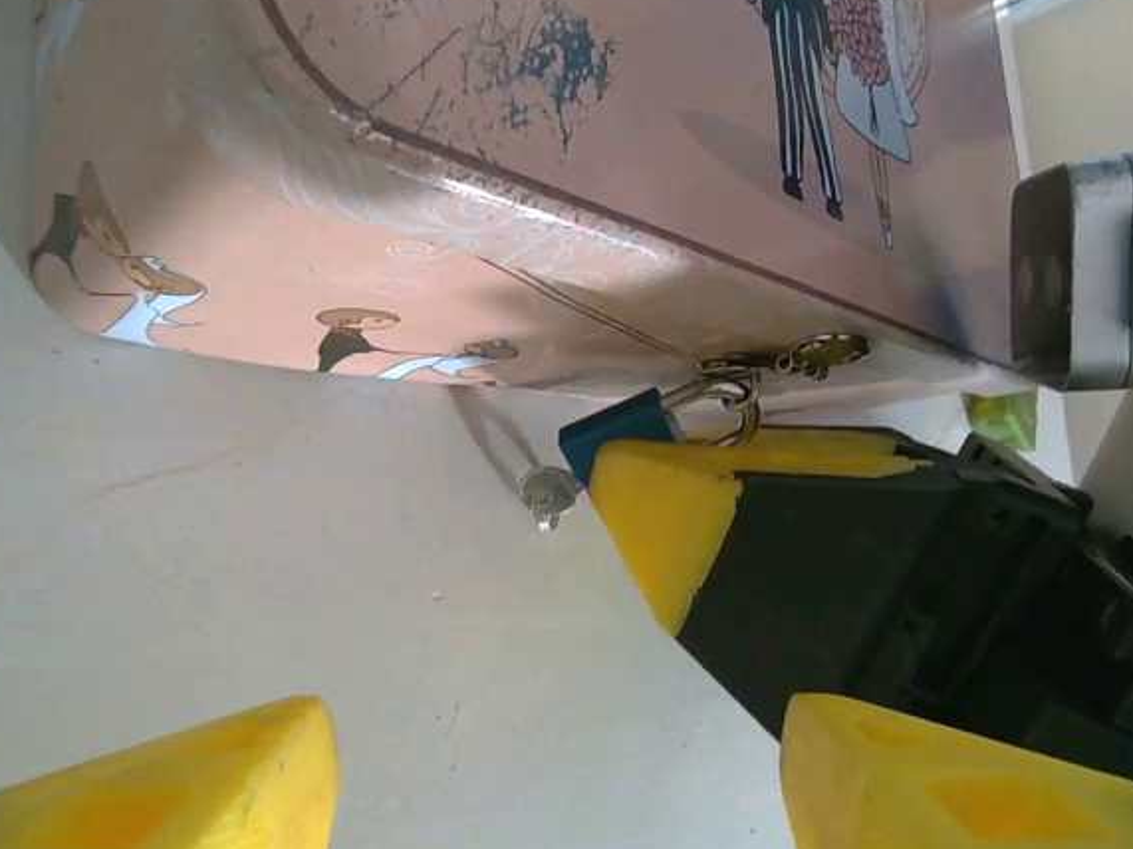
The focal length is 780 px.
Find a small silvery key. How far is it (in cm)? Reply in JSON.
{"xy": [544, 496], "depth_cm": 19.0}
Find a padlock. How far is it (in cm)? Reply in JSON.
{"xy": [616, 431], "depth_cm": 17.2}
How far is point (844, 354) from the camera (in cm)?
15.8
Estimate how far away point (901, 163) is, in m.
0.166
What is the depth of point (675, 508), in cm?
15.4
